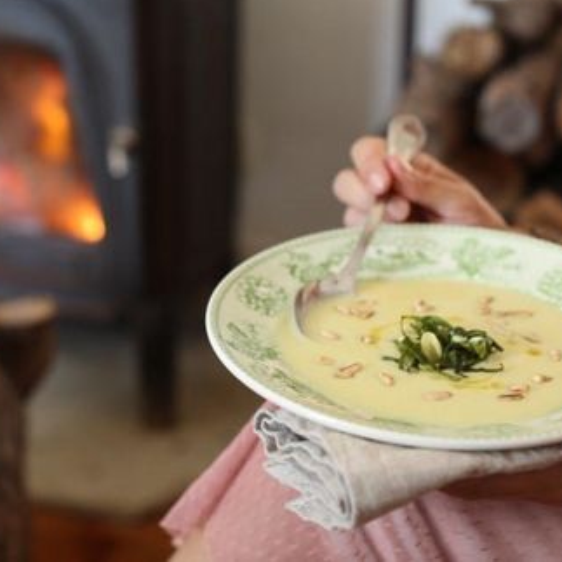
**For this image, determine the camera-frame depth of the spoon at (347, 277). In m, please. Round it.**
0.97 m.

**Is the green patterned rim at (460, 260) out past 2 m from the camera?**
No.

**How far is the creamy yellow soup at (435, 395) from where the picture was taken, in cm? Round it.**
87 cm.

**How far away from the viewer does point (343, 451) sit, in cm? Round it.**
83 cm.

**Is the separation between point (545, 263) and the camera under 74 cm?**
No.

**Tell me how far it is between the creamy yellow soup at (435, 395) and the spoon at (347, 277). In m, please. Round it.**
0.12 m.

